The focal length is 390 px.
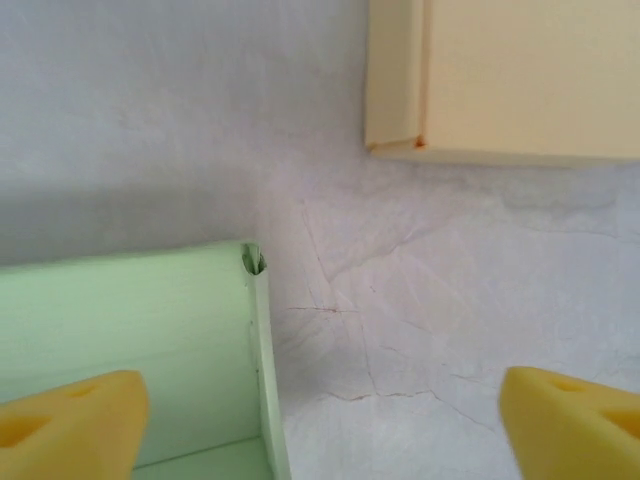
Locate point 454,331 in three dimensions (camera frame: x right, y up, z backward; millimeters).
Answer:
(81, -53, -229)

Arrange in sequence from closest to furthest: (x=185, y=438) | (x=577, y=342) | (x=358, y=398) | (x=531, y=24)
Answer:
(x=531, y=24) → (x=185, y=438) → (x=358, y=398) → (x=577, y=342)

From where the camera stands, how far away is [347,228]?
0.198 meters

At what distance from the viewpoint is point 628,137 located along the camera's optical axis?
0.190m

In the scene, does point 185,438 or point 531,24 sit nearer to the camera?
point 531,24

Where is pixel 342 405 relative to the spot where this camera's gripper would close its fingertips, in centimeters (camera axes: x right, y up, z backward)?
(1.3, -5.4, -11.9)

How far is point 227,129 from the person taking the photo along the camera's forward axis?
17.2 cm

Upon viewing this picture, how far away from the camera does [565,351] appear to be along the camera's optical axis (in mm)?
261

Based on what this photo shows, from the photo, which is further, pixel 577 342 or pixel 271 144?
pixel 577 342

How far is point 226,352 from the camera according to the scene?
0.187 m

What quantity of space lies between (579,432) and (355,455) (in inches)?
7.01

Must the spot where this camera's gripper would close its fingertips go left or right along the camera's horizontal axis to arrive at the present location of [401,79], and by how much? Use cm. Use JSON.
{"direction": "right", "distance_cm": 3.3}

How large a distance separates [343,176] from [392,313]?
0.079 metres

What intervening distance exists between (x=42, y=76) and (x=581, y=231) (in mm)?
298

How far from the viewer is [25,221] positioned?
0.504 ft

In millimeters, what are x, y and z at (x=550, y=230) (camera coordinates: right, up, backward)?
(145, 7, -241)

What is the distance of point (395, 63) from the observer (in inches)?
6.37

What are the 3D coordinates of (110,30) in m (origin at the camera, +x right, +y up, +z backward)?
(-0.081, 0.083, -0.153)

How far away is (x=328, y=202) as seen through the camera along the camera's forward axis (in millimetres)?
192

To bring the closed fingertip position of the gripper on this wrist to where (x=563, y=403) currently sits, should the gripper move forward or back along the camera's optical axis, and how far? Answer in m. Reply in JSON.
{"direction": "back", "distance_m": 0.022}

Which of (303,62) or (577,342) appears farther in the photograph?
(577,342)

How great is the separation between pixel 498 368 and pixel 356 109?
0.180 meters

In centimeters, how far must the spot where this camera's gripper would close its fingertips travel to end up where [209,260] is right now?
10.2

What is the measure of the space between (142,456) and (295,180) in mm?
148

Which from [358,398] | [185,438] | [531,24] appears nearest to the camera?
[531,24]

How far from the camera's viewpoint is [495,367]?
0.798 feet

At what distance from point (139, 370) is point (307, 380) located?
8.1cm
